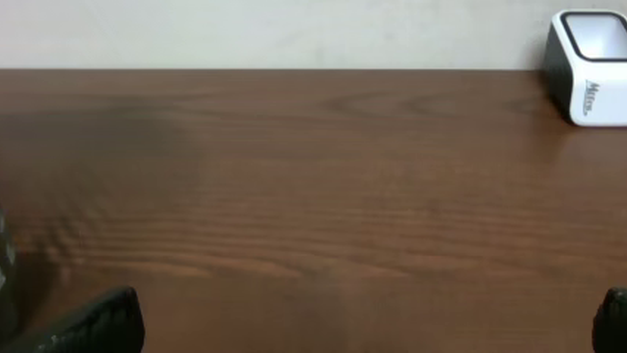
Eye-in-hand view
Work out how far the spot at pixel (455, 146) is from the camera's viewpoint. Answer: 43.8 cm
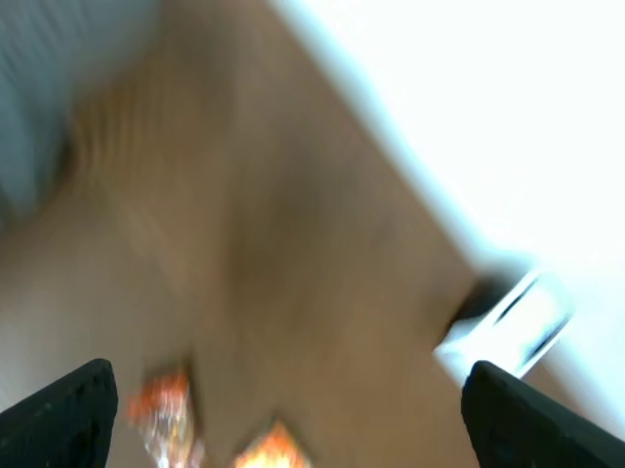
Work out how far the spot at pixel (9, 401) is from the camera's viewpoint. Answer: 32.6 cm
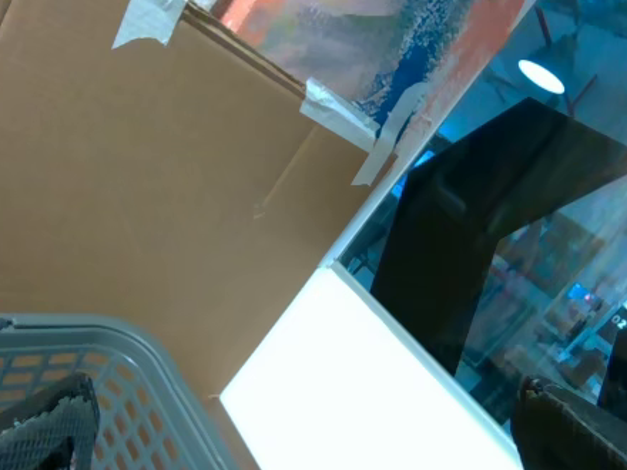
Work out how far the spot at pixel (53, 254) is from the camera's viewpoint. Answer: 52.3 cm
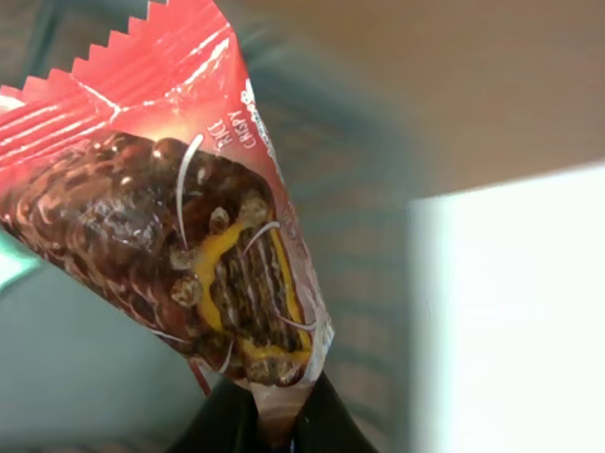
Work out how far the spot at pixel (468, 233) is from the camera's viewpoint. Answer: 63.5 cm
